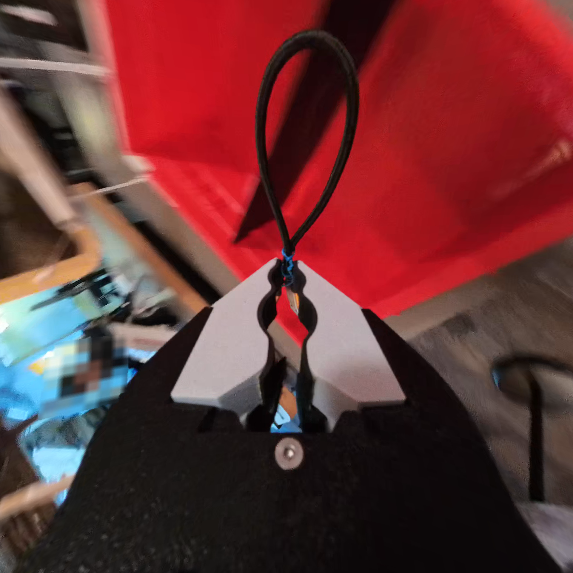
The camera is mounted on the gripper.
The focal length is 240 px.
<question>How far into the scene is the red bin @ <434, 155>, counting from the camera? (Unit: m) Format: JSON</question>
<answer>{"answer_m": 0.172}</answer>
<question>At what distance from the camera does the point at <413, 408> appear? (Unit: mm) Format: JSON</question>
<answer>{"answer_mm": 62}</answer>
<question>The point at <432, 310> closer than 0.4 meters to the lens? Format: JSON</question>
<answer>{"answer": true}</answer>
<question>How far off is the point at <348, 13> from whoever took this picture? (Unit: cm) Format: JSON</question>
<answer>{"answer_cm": 12.3}</answer>
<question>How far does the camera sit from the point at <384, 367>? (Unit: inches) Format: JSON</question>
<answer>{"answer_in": 2.8}</answer>
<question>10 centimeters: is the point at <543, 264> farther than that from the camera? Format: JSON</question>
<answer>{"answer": true}</answer>
